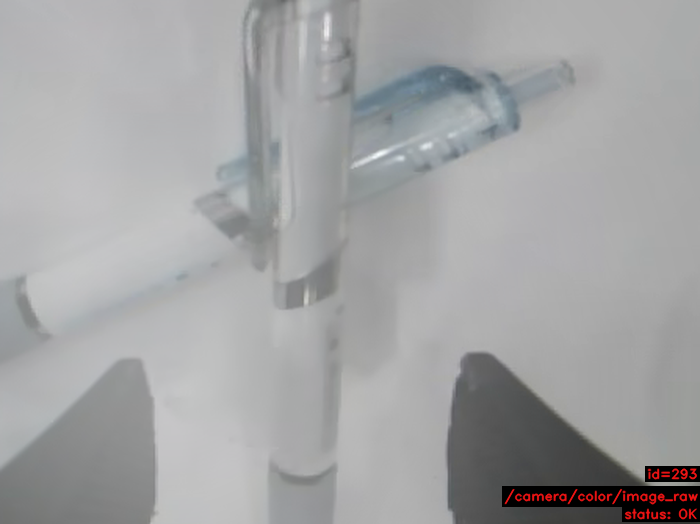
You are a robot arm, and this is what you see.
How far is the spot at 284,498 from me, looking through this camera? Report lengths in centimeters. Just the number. 13.6
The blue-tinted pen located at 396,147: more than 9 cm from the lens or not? Yep.
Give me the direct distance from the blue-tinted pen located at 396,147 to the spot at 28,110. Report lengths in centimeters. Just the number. 6.0
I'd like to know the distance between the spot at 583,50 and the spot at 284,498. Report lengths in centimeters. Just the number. 9.3
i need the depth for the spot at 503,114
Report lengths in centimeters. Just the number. 12.9
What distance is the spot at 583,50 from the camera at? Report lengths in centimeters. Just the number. 13.5
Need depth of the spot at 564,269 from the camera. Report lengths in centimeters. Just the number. 14.6
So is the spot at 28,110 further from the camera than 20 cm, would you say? Nope.
